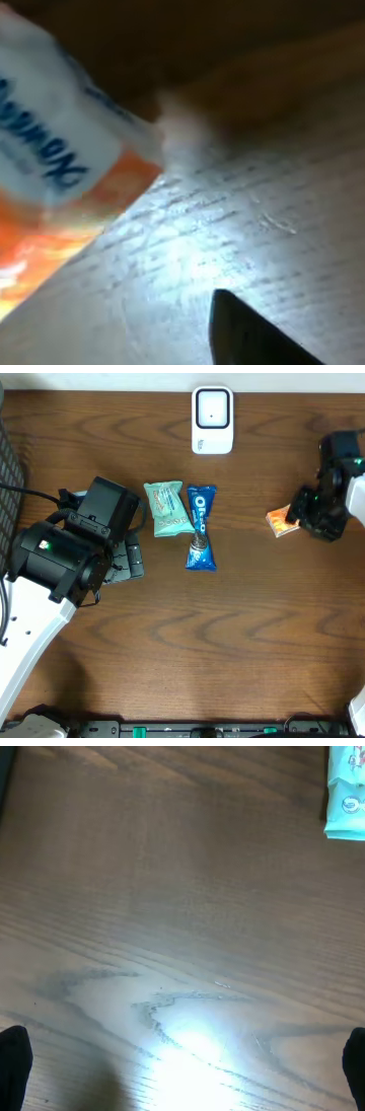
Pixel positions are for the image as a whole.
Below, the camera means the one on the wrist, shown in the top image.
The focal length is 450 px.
What's the 3D distance the surface at 180,170 to the surface at 310,159 (mm)?
31
between the surface at 293,59 and the surface at 186,270 which is further from camera
surface at 186,270
Find the depth of the surface at 17,99. Report lengths in mm.
83
Please report the distance between the lens and the surface at 310,159. Report lengths in mm.
119
The surface at 186,270 to the surface at 216,159, how far (mm)?
35
Distance of the surface at 134,252 relative to the surface at 17,99 (mm)?
62
